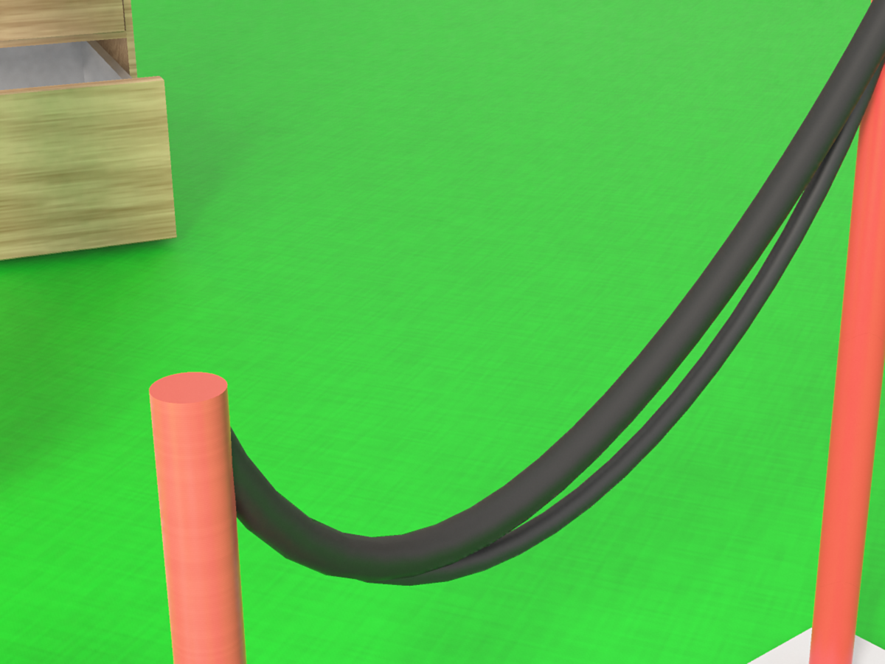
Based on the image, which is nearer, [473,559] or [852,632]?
[473,559]

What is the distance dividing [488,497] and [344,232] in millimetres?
741

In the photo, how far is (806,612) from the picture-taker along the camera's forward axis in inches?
25.81

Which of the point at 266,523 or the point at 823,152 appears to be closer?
the point at 266,523

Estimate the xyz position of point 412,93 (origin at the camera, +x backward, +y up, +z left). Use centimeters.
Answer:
(-159.5, 25.2, 3.2)

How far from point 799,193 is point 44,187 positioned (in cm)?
72.6

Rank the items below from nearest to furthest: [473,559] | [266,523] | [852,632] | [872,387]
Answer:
[266,523]
[473,559]
[872,387]
[852,632]

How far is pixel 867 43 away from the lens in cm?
47.5

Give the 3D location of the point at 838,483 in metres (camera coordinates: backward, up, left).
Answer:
(-0.541, -0.054, -0.142)

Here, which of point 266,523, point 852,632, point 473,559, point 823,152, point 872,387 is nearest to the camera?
point 266,523

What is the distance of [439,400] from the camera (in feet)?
2.843

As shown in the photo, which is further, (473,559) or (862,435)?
(862,435)

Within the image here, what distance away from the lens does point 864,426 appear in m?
0.531

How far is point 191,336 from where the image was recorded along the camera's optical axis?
96.1cm

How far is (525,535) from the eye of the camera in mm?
439

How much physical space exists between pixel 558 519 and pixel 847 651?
181 millimetres

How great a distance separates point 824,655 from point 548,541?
0.176 meters

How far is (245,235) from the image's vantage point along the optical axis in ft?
3.779

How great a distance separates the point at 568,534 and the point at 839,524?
0.643 ft

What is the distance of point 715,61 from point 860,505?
1.253 m

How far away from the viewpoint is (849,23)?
194.1 cm

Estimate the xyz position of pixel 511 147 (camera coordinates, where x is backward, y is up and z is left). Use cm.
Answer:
(-138.4, 16.9, -6.3)

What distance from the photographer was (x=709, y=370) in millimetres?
471
